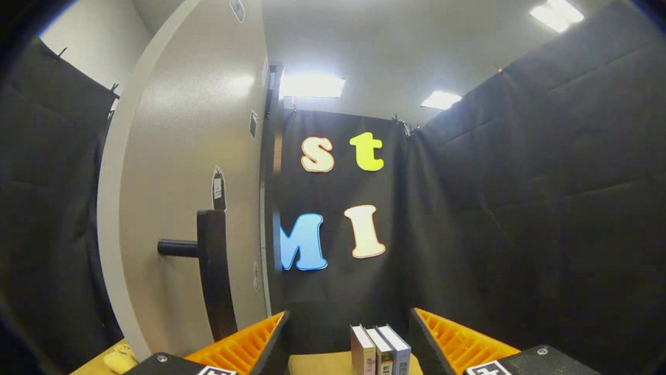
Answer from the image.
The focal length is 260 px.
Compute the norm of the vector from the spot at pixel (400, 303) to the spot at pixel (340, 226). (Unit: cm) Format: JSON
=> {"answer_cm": 54.4}
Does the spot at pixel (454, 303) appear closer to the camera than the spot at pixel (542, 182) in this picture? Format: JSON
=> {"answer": false}
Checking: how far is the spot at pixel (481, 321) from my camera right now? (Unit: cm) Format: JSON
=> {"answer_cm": 71.5}
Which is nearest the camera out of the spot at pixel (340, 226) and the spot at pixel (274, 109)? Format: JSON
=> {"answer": "spot at pixel (274, 109)"}
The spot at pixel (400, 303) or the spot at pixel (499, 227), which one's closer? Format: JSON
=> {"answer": "spot at pixel (499, 227)"}
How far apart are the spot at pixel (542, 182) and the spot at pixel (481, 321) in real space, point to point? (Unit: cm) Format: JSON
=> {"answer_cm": 64.2}
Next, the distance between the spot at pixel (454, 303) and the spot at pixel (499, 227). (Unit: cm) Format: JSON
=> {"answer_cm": 43.3}
